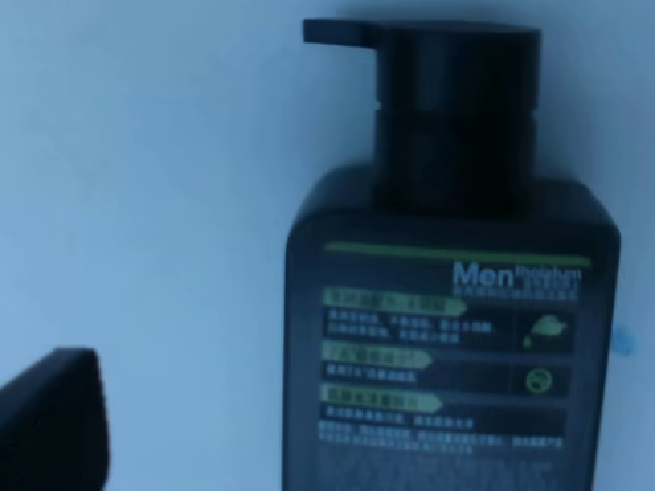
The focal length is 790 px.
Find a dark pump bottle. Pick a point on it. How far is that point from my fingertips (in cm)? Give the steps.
Where the fingertips would meet: pixel (407, 384), depth ≈ 12.0 cm
Dark pump bottle: pixel (453, 275), depth ≈ 14.9 cm
Forward = object depth - fingertip depth = 14.9 - 12.0 = 2.9 cm
Right of the fingertips ≈ 1.0 cm
Down from the fingertips ≈ -1.3 cm
Distance = sqrt(forward^2 + right^2 + down^2) = sqrt(2.9^2 + 1.0^2 + (-1.3)^2) = 3.3 cm
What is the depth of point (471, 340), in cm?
15.2
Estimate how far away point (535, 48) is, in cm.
15.3
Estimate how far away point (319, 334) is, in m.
0.15
